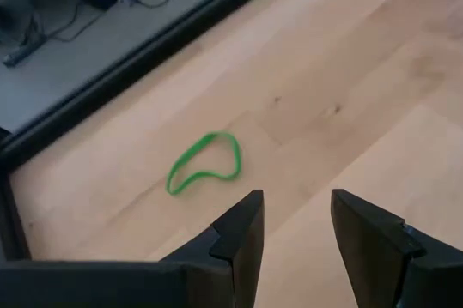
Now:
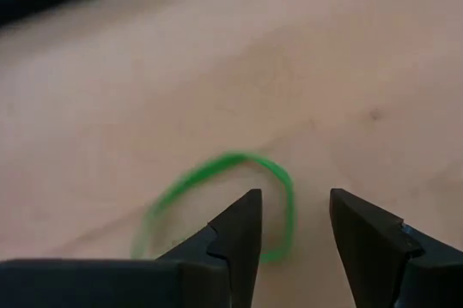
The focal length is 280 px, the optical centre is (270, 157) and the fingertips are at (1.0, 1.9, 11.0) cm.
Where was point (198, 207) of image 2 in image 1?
[195, 165]
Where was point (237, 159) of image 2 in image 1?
[212, 135]
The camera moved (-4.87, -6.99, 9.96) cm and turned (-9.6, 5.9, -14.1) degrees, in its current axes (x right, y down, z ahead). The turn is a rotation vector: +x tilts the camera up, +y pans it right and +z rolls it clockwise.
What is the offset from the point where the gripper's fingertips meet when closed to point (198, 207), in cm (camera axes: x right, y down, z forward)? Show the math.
In image 1: (195, 165)
Lens distortion: small
Corrected for the turn = (195, 165) rotated by (9.6, -5.9, 14.1) degrees = (168, 95)
Parallax in y = 95 - 207 = -112 px
Pixels from centre = 95 - 157 = -62 px
Depth = (focal length * move down - pixels from centre * move ahead) / parallax = (280 * (-6.99) - (-62) * 9.96) / (-112) = (-1957.2 - (-617.52)) / (-112) = -1339.68 / (-112) = 12.0 cm
Right of the camera = (x - centre x) * depth / focal length = (198 - 270) * 12.0 / 280 = -3.1 cm
Down from the camera = (y - centre y) * depth / focal length = (207 - 157) * 12.0 / 280 = 2.1 cm
From the fingertips = (right, down, depth) - fingertips = (-3.1, 2.1, 12.0) - (1.0, 1.9, 11.0) = (-4.1, 0.2, 1.0) cm
If I closed now, would that point be between the fingertips? maybe
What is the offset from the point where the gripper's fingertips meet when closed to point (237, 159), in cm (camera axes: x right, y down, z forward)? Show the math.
In image 1: (212, 135)
Lens distortion: small
Corrected for the turn = (212, 135) rotated by (9.6, -5.9, 14.1) degrees = (193, 68)
Parallax in y = 68 - 159 = -91 px
Pixels from centre = 68 - 157 = -89 px
Depth = (focal length * move down - pixels from centre * move ahead) / parallax = (280 * (-6.99) - (-89) * 9.96) / (-91) = (-1957.2 - (-886.44)) / (-91) = -1070.76 / (-91) = 11.8 cm
Right of the camera = (x - centre x) * depth / focal length = (237 - 270) * 11.8 / 280 = -1.4 cm
Down from the camera = (y - centre y) * depth / focal length = (159 - 157) * 11.8 / 280 = 0.1 cm
From the fingertips = (right, down, depth) - fingertips = (-1.4, 0.1, 11.8) - (1.0, 1.9, 11.0) = (-2.4, -1.8, 0.8) cm
If I closed now, would that point be between the fingertips? maybe
